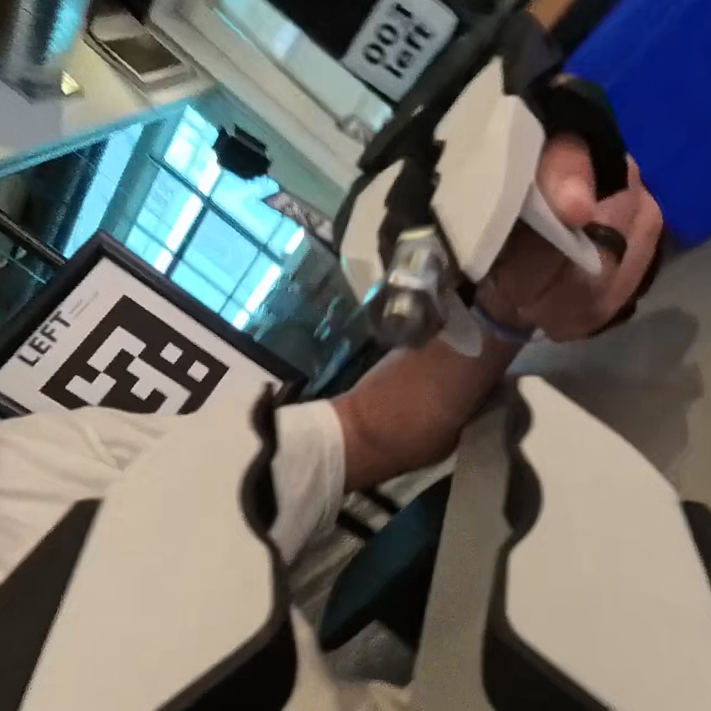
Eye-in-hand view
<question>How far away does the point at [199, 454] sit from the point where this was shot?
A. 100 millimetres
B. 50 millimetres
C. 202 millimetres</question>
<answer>A.</answer>
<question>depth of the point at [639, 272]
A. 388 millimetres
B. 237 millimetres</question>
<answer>B.</answer>
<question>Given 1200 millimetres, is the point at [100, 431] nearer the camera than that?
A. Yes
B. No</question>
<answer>A.</answer>
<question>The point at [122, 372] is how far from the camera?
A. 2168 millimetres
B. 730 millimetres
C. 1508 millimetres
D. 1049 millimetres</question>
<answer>B.</answer>
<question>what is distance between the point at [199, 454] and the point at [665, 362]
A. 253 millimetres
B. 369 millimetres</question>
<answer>A.</answer>
